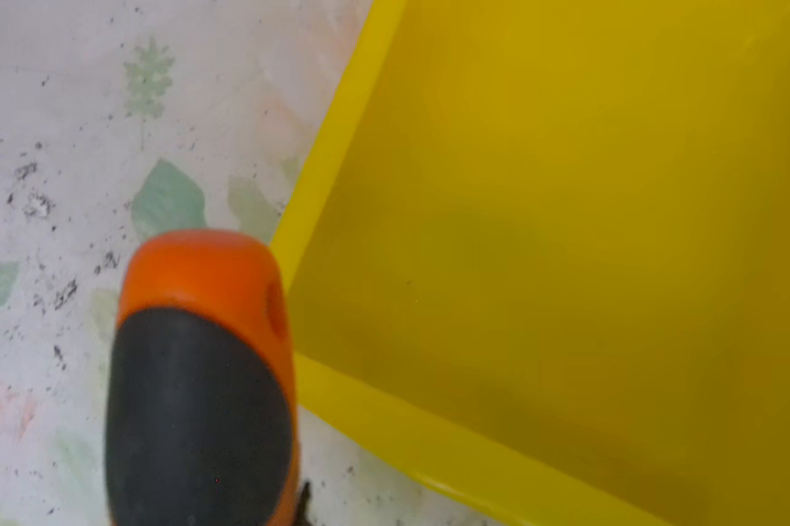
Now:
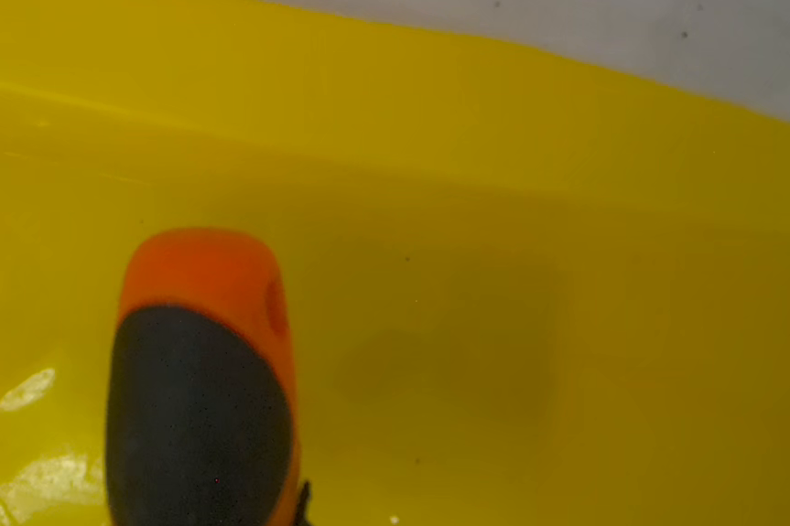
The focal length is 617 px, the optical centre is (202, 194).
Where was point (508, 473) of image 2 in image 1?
out of view
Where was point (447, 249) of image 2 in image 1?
out of view
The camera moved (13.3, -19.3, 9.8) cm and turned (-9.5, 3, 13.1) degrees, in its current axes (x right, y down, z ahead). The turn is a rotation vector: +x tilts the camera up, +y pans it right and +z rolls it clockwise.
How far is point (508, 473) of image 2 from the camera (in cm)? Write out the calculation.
In image 1: out of view, so can't triangulate
Depth ≈ 13.5 cm
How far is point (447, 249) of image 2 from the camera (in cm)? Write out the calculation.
In image 1: out of view, so can't triangulate
Depth ≈ 13.6 cm
